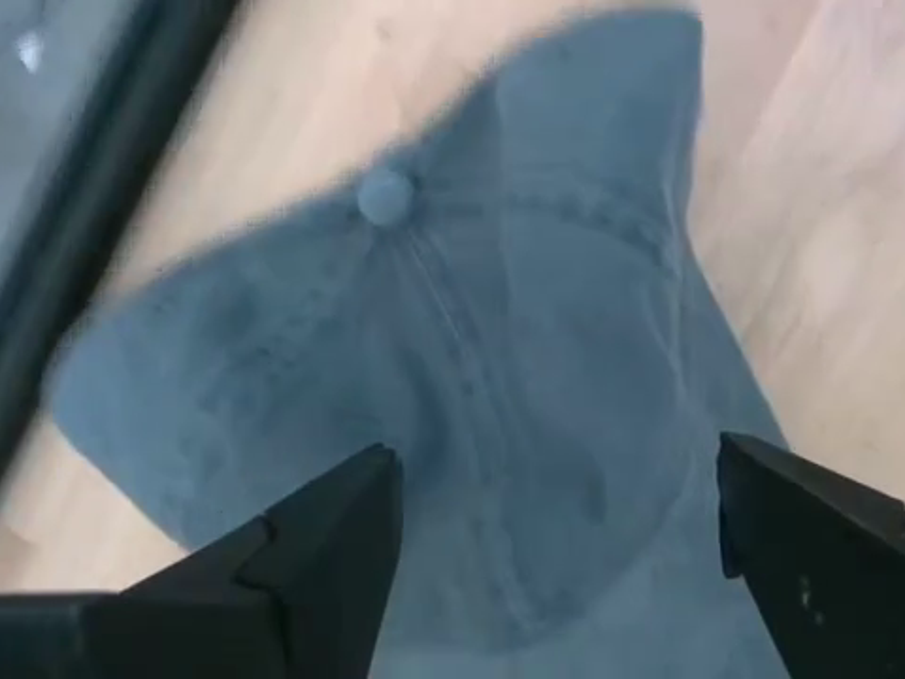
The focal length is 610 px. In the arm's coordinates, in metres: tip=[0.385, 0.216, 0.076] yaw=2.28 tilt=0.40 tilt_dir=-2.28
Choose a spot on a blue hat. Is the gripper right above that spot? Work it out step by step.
Blue hat: at (457, 397)
Going straight down, the gripper lands at: (552, 431)
Error right in the image ≈ -0.023 m
Error up in the image ≈ 0.009 m
Image right, in the arm's axes = (cos(yaw), sin(yaw)) = (cos(2.28), sin(2.28)) = (-0.651, 0.759)
Image up, in the arm's axes = (-sin(yaw), cos(yaw)) = (-0.759, -0.651)
Move = error right · image right + error up · image up = -0.023 · (-0.651, 0.759) + 0.009 · (-0.759, -0.651) = (0.008, -0.023) m
Goal = tip + move = (0.385, 0.216) + (0.008, -0.023) = (0.393, 0.193) m
Distance to move = √(0.008² + (-0.023)²) = 0.024 m
Lined up (within 0.02 m)? 0.024 ≥ 0.02, so no
